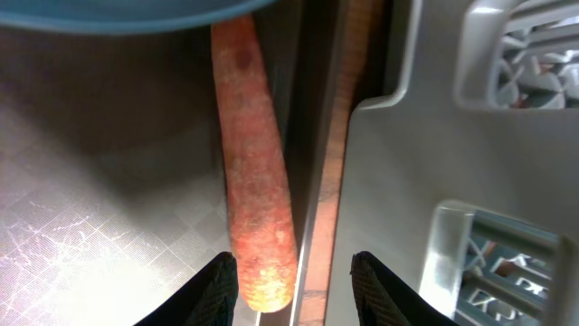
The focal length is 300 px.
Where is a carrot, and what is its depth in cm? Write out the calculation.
Location: (255, 172)
Opposite edges: (223, 167), (284, 160)
Size in pixels = √((284 − 223)² + (167 − 160)²) = 61 px
Real size ≈ 2.5 cm
Distance = focal length × real size ÷ size in pixels = 300 × 2.5 ÷ 61 = 12.3 cm
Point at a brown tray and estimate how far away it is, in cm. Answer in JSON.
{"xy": [90, 208], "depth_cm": 11.1}
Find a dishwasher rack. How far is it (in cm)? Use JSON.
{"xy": [425, 136], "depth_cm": 11.6}
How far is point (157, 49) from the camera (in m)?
0.111
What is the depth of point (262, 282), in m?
0.117
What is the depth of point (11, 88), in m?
0.096
